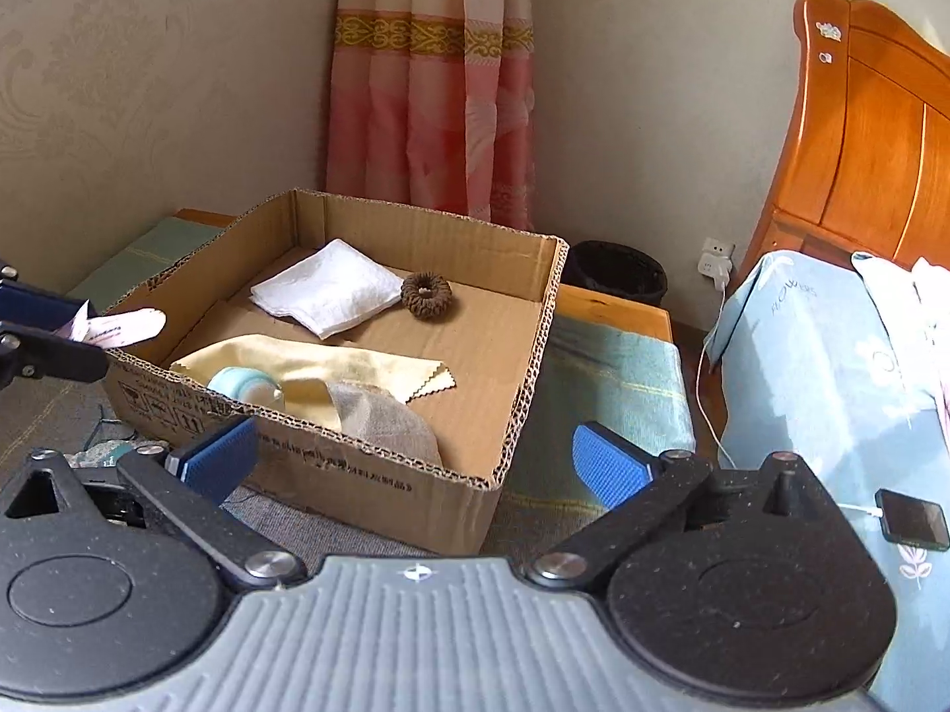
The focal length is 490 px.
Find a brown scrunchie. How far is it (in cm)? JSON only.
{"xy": [424, 291], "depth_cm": 39.0}
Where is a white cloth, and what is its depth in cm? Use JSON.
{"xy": [336, 288], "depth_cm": 37.4}
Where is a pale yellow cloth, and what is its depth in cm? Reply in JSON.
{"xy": [303, 369], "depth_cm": 29.0}
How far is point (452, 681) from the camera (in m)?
0.04
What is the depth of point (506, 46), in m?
0.79
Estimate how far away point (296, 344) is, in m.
0.31
